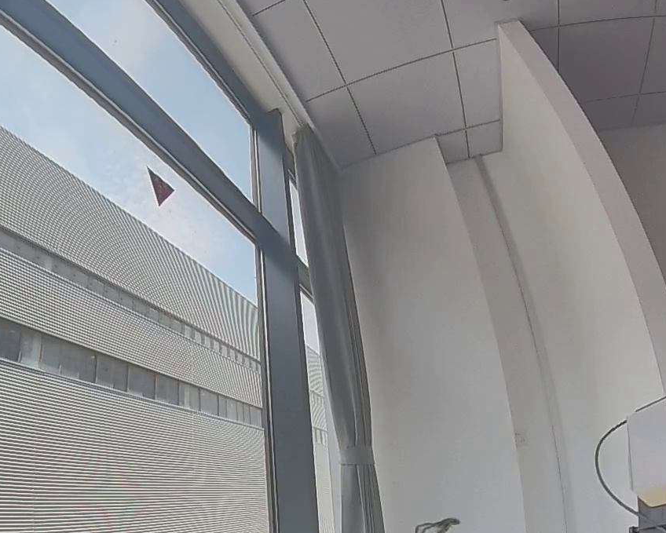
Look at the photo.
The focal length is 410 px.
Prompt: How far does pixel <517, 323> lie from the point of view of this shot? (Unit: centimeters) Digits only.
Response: 219.8

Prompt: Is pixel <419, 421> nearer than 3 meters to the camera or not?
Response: Yes.

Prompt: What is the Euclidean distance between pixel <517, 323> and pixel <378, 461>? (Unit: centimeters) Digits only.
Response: 107.2

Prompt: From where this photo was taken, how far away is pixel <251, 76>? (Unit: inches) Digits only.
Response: 88.0

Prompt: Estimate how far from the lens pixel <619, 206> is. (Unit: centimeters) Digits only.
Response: 144.6

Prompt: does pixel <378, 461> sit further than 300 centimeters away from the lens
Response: No.

